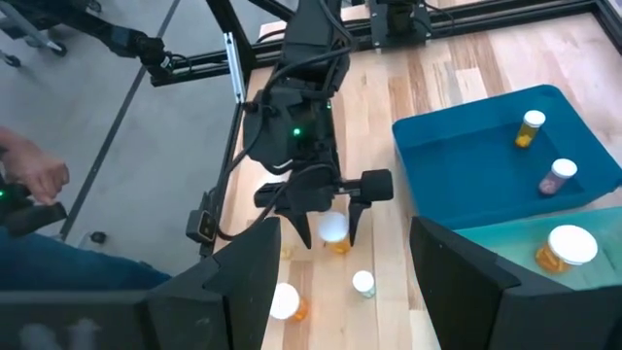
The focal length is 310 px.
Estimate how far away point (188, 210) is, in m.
1.72
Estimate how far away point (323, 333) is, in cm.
43.8
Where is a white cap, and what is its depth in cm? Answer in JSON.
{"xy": [573, 244], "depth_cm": 36.1}
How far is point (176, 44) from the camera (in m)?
2.69
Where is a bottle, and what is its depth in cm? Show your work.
Pixel: (535, 118)
Opposite edges: (517, 145), (538, 111)
Size in the image = sqrt((538 - 517)^2 + (145 - 111)^2) = 40 px
True size: about 6.0 cm
Depth = focal length * true size / size in the image = 310 * 6.0 / 40 = 46.5 cm
